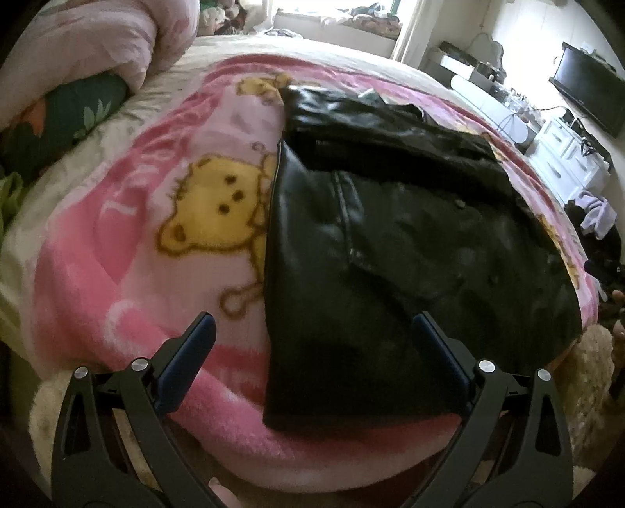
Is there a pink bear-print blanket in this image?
Yes
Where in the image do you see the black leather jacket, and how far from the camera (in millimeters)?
(391, 242), 198 mm
